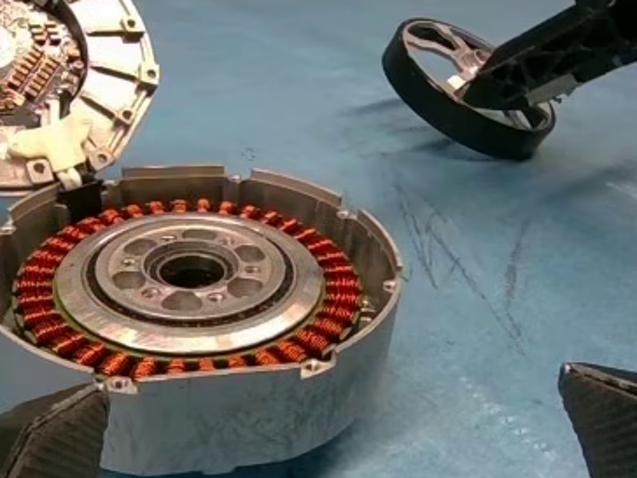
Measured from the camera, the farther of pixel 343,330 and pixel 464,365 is pixel 464,365.
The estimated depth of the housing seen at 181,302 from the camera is 0.15 m.
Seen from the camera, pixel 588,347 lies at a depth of 0.19 m.
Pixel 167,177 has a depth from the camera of 0.19 m.
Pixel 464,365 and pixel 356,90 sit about 0.20 m from each other.
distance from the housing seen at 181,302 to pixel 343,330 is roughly 0.04 m
